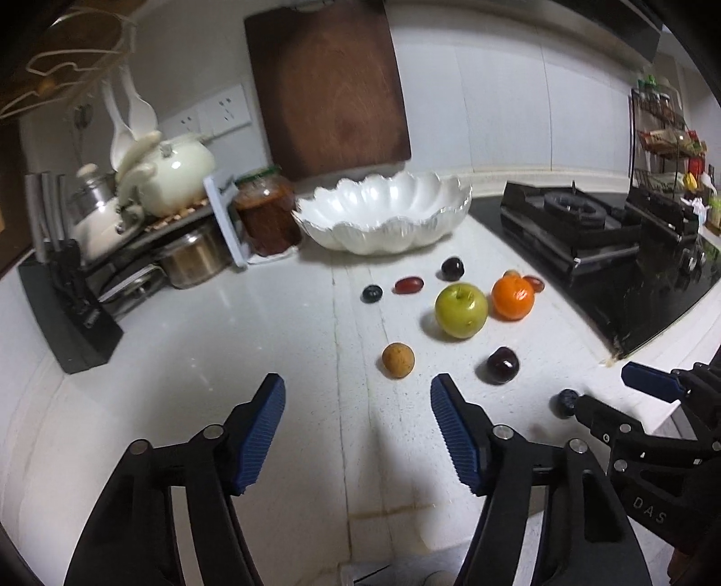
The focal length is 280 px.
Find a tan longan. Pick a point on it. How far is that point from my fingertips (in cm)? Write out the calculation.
Where the fingertips would meet: pixel (356, 378), depth ≈ 13.1 cm
Tan longan: pixel (398, 359), depth ≈ 21.3 cm
Forward = object depth - fingertip depth = 21.3 - 13.1 = 8.2 cm
Right of the fingertips ≈ 3.2 cm
Down from the fingertips ≈ 0.7 cm
Distance = √(forward² + right² + down²) = √(8.2² + 3.2² + 0.7²) = 8.8 cm
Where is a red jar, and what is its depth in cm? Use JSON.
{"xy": [268, 217], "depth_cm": 40.9}
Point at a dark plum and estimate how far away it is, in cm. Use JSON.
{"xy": [503, 365], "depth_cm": 18.6}
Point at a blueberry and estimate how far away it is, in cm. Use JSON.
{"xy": [566, 402], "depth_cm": 15.3}
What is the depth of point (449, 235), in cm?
40.5
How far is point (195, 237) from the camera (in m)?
0.391
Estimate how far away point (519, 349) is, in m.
0.217
